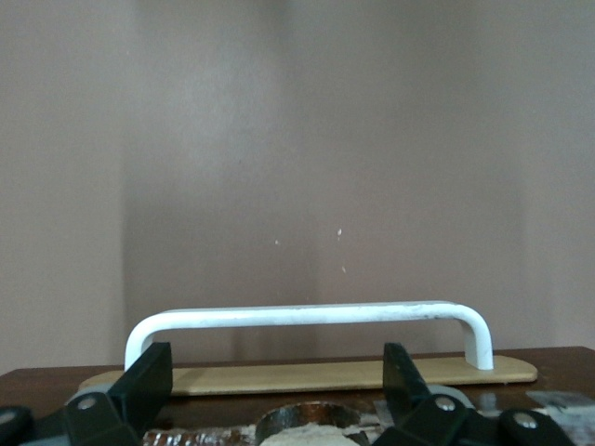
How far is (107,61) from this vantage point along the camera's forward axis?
0.312 metres

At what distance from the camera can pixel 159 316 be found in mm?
170

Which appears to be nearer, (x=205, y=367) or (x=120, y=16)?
(x=205, y=367)

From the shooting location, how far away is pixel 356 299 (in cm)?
31.5

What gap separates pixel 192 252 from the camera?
1.022 ft

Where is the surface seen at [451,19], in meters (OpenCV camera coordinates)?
(0.136, -0.187, 0.321)

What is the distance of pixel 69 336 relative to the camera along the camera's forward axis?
307 millimetres

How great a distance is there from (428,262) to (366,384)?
7.37 inches

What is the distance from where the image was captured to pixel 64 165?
31.0 centimetres

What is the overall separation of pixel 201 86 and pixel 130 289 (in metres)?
0.187

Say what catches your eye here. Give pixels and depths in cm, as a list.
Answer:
- white bar handle (306, 316): 17.3 cm

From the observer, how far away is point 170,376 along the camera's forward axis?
0.150m

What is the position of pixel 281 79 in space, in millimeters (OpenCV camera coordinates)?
(-17, -130, 316)

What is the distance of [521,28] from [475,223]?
0.182 meters

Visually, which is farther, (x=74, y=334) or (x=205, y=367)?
(x=74, y=334)

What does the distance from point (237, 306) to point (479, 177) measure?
0.794 feet

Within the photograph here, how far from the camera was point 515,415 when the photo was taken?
98 millimetres
